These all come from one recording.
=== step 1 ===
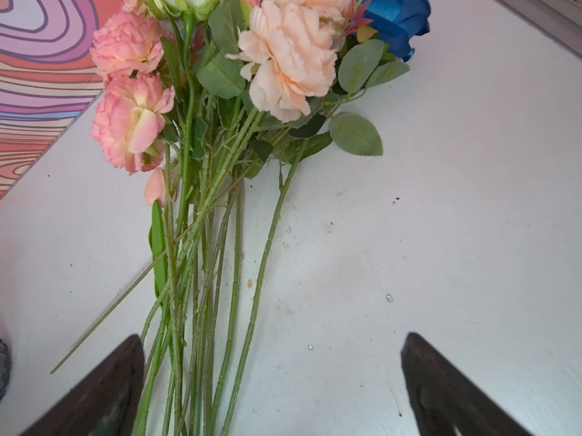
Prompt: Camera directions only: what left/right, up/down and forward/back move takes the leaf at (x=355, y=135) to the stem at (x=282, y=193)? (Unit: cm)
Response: 6.8 cm to the left, 5.0 cm down, 0.1 cm forward.

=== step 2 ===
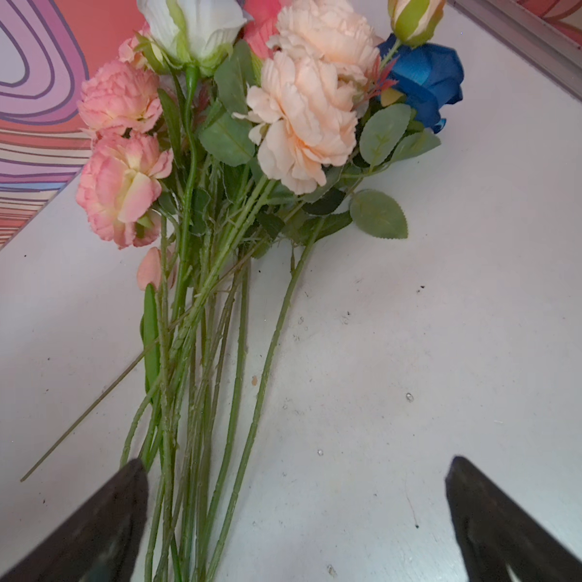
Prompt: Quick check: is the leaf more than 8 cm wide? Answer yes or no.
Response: No.

